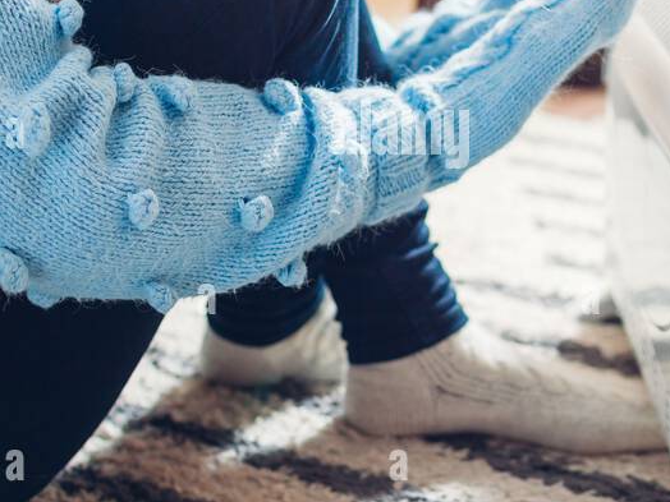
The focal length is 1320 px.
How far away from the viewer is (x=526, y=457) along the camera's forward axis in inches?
37.2

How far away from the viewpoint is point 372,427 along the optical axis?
963mm

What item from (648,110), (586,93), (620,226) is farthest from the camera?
(586,93)

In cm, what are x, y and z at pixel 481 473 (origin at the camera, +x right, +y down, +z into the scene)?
(10, 16, 93)

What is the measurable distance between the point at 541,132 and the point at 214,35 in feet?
3.34

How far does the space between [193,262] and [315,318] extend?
389 mm

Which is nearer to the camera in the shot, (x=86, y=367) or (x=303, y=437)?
(x=86, y=367)

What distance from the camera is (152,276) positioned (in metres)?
0.66

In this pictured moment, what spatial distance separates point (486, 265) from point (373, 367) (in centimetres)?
35

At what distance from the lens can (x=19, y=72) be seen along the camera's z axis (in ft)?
1.98

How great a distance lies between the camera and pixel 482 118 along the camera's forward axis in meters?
0.73

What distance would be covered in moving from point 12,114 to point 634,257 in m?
0.57

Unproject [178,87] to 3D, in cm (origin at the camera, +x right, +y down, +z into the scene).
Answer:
(-8, -8, 66)

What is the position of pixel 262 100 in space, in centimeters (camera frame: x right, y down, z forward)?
(-4, -8, 69)

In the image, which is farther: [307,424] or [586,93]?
[586,93]

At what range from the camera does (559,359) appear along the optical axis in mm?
1060

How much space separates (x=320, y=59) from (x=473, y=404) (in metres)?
0.30

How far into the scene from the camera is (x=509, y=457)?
3.11 ft

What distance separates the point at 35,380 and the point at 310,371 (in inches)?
13.6

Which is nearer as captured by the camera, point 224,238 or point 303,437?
point 224,238

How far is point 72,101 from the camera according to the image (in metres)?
0.61

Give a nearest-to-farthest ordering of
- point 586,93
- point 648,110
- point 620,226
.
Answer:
point 648,110, point 620,226, point 586,93

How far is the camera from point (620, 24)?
2.53ft
